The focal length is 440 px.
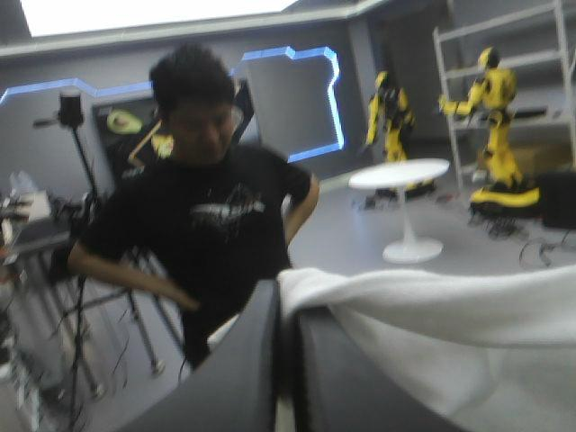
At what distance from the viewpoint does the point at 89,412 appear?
2467 mm

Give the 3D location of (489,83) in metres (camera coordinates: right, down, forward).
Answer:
(1.479, -0.801, 3.248)

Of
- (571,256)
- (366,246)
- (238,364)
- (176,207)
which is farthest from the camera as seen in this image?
(366,246)

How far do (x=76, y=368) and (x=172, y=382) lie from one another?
527 millimetres

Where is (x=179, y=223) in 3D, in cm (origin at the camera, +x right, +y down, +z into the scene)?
(-24.9, 7.1, 105.8)

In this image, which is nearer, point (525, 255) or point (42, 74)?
point (525, 255)

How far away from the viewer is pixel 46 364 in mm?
2700

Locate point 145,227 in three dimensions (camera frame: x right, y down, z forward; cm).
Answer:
(-33.2, 8.0, 106.6)

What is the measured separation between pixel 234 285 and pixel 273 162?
13.23 inches

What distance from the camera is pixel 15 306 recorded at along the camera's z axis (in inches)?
106.47

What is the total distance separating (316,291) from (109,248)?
1.08 metres

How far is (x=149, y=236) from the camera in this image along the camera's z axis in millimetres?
1075

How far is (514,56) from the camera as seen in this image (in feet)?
12.21

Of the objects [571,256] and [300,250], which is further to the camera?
[300,250]

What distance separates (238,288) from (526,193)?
9.504ft

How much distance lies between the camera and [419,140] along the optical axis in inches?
187.52

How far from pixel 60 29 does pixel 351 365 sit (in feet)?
14.75

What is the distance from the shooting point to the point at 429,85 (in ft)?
14.75

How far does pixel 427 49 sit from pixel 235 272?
3969 mm

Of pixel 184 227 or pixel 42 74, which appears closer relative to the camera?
pixel 184 227

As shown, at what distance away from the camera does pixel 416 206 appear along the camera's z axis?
4215 millimetres

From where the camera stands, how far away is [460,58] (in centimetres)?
411.3

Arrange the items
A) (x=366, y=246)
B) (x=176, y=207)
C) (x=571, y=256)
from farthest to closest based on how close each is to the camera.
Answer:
(x=366, y=246)
(x=571, y=256)
(x=176, y=207)
